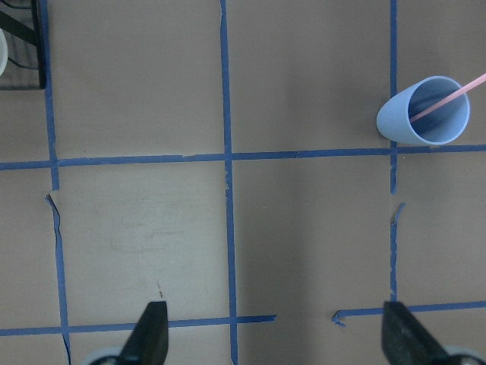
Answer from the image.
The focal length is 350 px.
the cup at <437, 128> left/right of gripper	Right
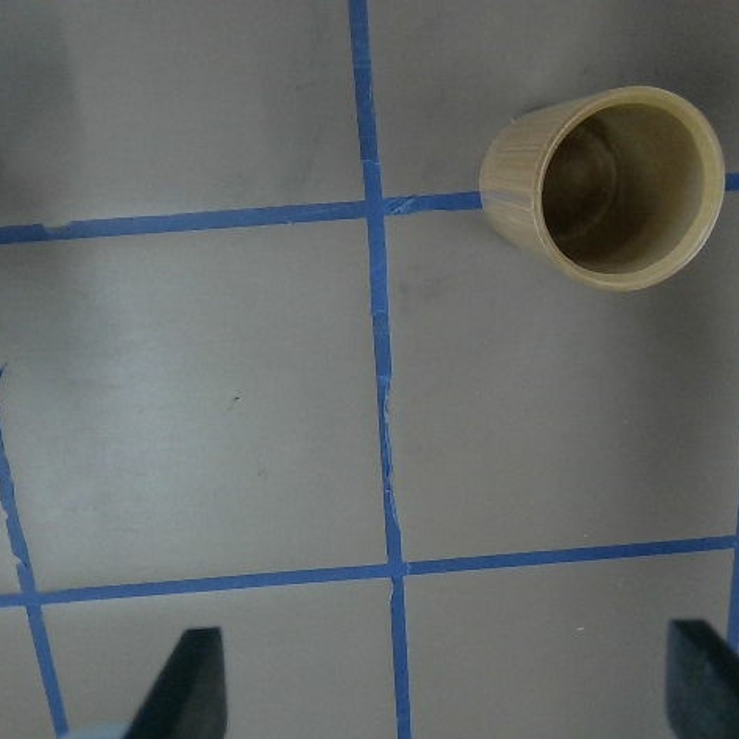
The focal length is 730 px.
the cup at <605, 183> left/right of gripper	Right
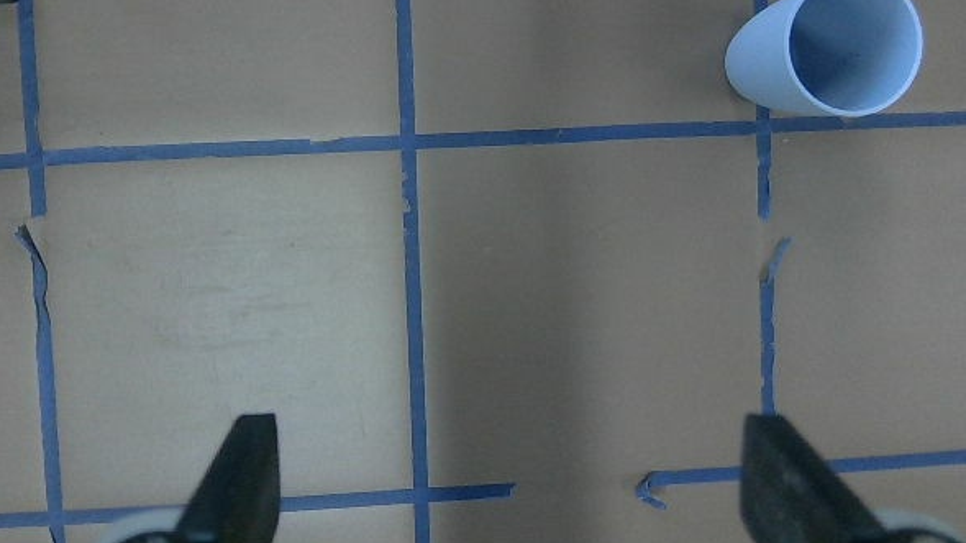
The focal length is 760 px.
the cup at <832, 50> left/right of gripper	Right
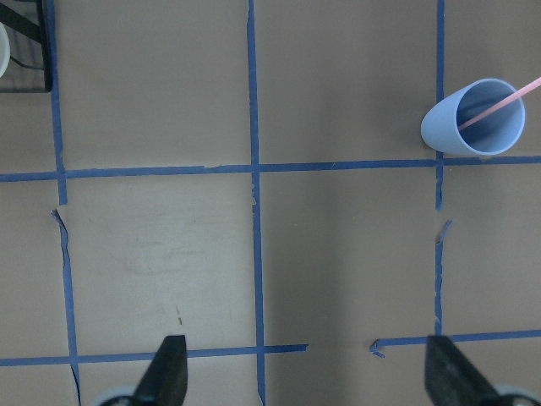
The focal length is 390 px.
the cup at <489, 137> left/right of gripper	Right
